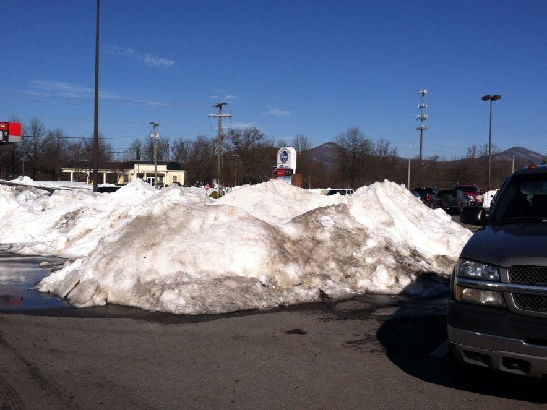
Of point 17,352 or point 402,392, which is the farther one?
point 17,352

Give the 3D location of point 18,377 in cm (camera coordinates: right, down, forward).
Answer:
(-248, 168, 517)

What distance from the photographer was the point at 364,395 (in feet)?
15.5

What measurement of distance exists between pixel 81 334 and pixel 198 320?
1545 millimetres

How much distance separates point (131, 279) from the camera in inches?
342

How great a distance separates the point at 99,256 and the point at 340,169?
70.5 meters

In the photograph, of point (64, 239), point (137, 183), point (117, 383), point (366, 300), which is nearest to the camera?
point (117, 383)

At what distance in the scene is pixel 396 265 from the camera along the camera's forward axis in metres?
9.90

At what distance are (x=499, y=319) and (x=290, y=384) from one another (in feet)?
6.44

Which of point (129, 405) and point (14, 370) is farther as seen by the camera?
point (14, 370)

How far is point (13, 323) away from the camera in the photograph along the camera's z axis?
7289 millimetres

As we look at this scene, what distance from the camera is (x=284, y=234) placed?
1020 cm

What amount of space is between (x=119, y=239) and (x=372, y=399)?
6352 millimetres

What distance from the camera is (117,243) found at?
31.2ft

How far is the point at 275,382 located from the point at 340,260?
503cm

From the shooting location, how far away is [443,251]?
11.5m

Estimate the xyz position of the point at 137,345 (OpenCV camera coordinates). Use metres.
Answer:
(-1.61, 1.66, 6.28)

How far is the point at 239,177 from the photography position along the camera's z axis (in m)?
75.4

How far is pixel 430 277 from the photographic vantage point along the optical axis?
9.98 meters

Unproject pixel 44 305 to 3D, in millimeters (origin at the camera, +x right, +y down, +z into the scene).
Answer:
(-3600, 1578, 8375)

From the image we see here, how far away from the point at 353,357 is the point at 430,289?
401 centimetres

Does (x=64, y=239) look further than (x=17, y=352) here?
Yes

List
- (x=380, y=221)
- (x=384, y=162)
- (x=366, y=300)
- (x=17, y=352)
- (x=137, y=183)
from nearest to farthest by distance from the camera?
(x=17, y=352) → (x=366, y=300) → (x=380, y=221) → (x=137, y=183) → (x=384, y=162)
